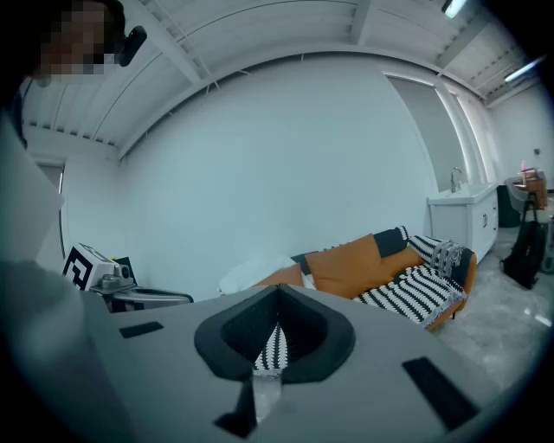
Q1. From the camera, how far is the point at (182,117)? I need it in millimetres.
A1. 1017

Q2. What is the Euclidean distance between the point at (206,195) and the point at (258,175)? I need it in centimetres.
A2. 50.8

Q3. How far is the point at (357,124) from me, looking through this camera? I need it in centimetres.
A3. 91.4

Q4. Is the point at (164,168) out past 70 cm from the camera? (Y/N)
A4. Y

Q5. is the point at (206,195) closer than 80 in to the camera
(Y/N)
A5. Y

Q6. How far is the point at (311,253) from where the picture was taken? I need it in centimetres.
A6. 95.3

